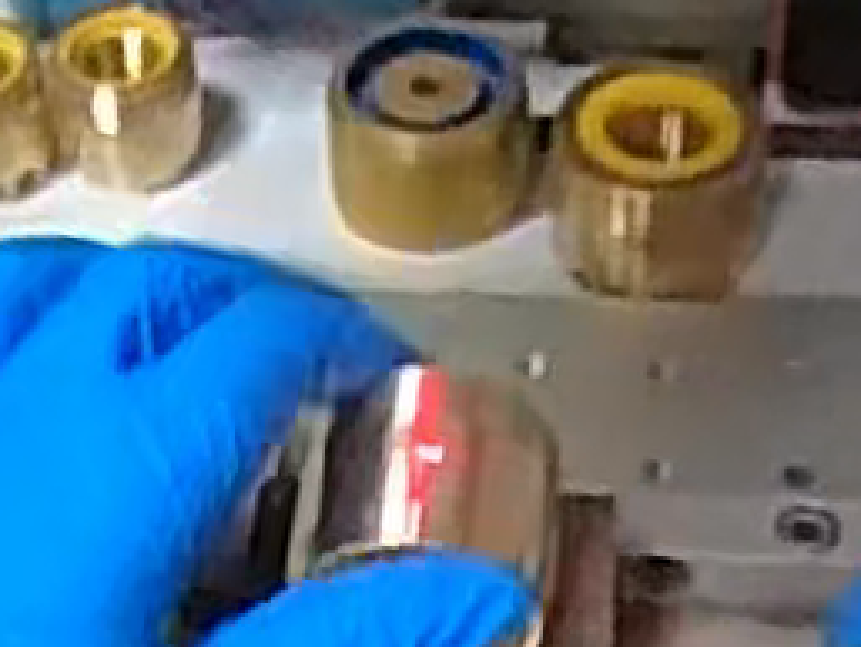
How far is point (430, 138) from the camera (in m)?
0.473
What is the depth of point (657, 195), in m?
0.454
